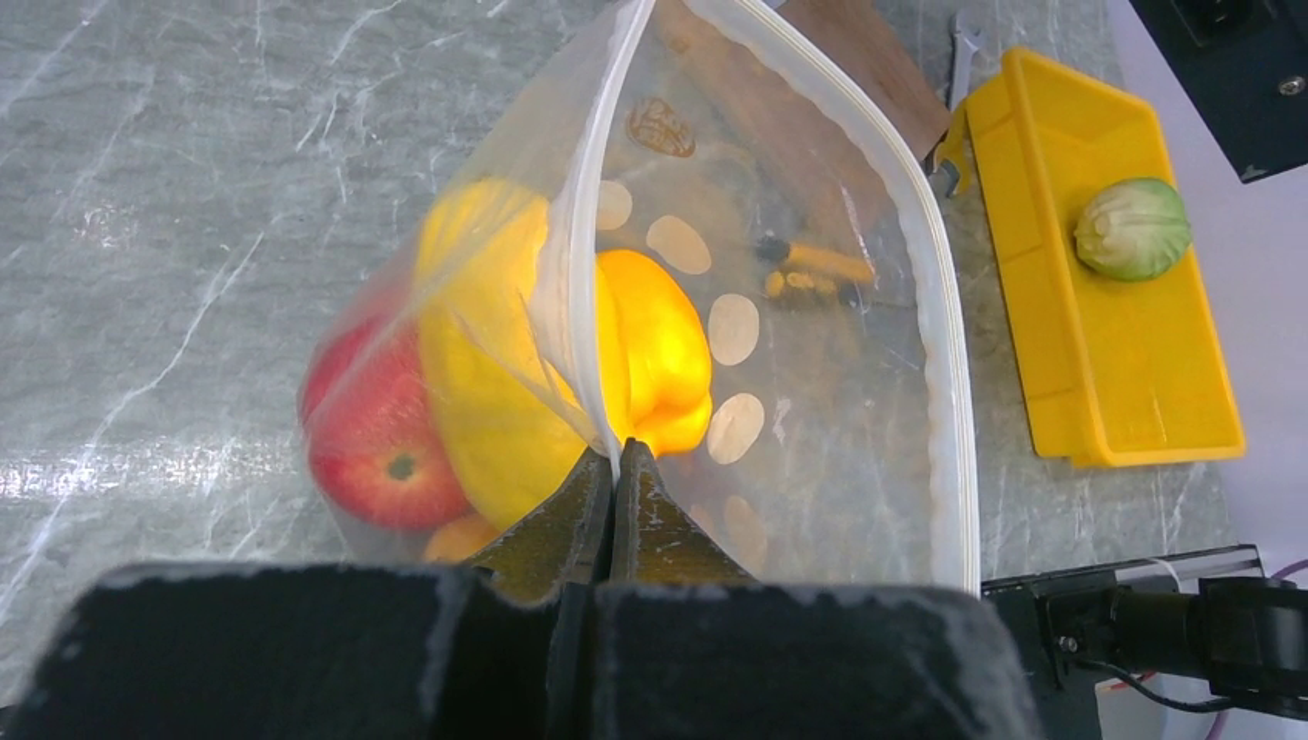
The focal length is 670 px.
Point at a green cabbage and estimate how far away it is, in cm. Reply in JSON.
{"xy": [1132, 227], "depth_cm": 60.8}
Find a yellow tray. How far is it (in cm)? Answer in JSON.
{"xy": [1119, 353], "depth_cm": 66.1}
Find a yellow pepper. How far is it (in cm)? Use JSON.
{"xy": [506, 409], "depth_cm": 17.4}
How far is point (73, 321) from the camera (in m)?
0.28
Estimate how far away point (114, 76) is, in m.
0.30
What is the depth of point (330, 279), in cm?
32.8
